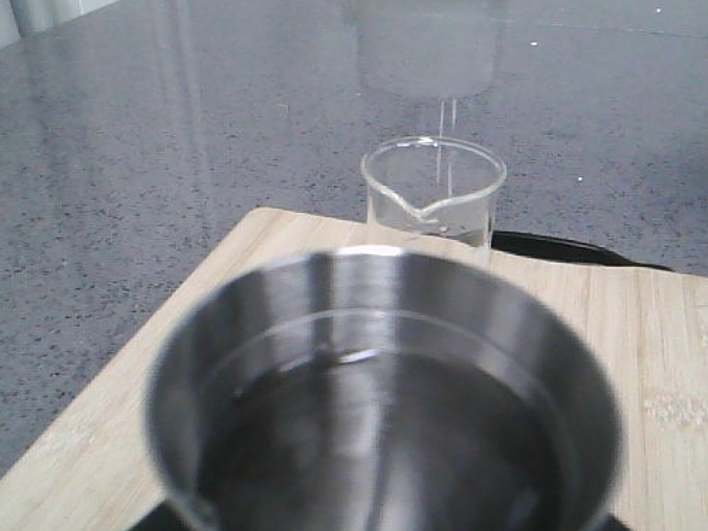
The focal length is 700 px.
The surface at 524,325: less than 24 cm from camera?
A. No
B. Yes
B
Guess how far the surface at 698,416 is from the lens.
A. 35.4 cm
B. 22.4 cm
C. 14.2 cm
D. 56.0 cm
B
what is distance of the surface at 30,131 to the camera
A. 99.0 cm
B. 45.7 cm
B
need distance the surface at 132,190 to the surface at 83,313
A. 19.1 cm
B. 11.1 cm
B
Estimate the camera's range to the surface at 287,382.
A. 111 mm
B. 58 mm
A
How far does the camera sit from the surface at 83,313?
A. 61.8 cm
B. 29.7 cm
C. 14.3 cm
B
